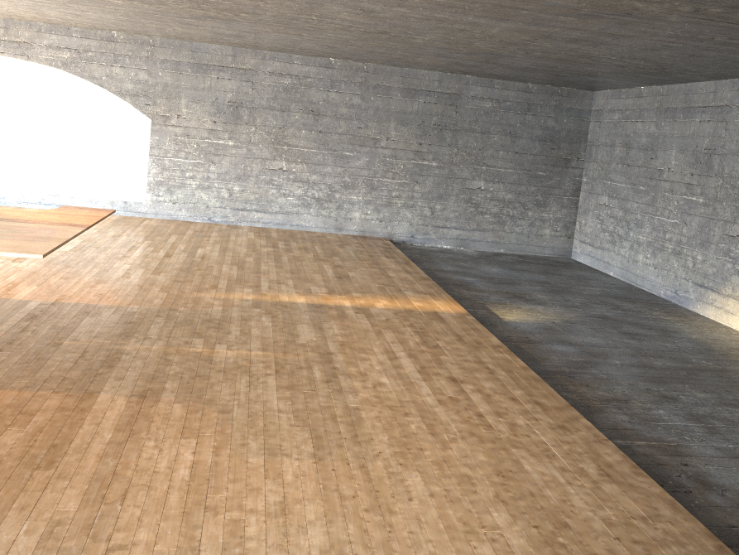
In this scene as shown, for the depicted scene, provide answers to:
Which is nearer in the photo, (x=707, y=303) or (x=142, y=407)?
(x=142, y=407)

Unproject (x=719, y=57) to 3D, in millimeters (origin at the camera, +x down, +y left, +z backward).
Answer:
(-1958, -3126, -6363)

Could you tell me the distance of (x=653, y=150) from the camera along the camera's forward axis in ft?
30.3

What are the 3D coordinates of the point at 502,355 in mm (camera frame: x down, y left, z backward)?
(573, -983, -5444)

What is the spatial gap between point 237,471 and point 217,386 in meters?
1.03

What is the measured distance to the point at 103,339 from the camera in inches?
191

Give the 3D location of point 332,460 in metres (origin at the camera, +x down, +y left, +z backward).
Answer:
(0.84, 0.17, -3.47)

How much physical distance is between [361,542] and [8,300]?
386 cm

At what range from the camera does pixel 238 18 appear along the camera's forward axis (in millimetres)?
7173

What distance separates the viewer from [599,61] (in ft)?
24.6

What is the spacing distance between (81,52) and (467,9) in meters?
6.49

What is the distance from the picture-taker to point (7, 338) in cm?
465

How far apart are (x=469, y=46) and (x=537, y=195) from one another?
13.8 feet

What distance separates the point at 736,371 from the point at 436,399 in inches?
120

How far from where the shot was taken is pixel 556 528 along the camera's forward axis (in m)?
3.07

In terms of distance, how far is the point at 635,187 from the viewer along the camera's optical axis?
963 centimetres

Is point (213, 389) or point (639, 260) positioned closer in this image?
point (213, 389)

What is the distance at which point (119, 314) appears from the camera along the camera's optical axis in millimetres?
5444

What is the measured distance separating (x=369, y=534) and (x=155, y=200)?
8299 mm

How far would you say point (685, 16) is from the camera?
4.76 meters

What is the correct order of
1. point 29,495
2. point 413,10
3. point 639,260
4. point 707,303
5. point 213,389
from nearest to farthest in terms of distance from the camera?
point 29,495 → point 213,389 → point 413,10 → point 707,303 → point 639,260

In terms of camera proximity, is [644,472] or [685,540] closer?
[685,540]

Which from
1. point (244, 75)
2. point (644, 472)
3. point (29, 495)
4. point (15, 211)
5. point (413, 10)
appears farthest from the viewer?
point (244, 75)
